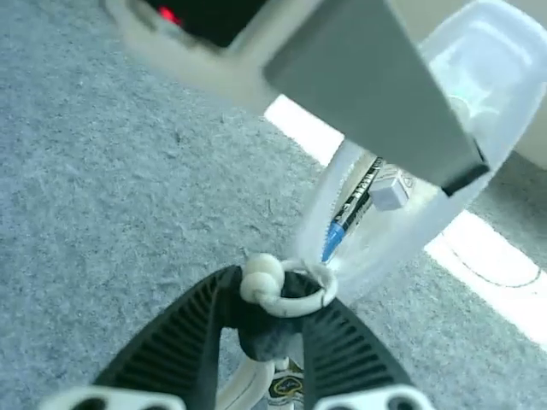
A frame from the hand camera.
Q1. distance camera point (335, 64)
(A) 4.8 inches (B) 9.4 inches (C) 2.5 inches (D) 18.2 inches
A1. (C) 2.5 inches

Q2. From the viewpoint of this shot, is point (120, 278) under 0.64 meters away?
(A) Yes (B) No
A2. (A) Yes

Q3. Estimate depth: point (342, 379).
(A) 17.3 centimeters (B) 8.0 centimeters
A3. (B) 8.0 centimeters

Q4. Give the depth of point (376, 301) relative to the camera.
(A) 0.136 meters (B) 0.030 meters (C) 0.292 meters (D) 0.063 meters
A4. (C) 0.292 meters

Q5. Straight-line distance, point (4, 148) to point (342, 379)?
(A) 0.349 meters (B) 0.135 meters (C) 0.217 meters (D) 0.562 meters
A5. (A) 0.349 meters

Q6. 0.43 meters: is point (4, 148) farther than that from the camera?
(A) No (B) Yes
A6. (A) No

